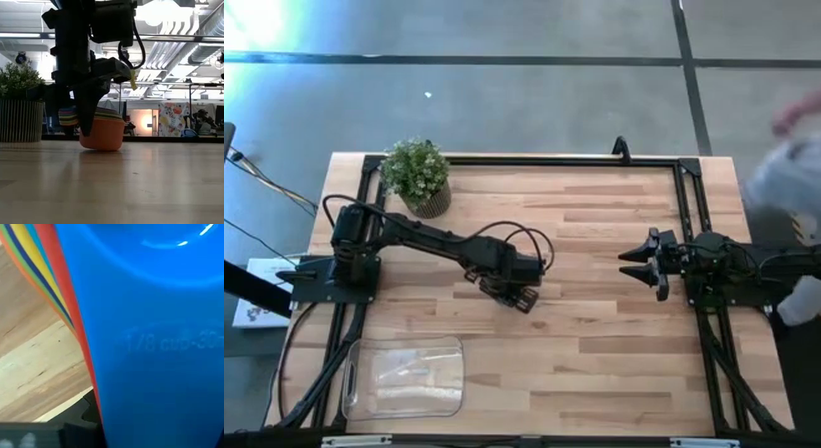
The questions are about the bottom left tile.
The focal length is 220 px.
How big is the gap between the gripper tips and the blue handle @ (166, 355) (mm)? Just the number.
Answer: 65
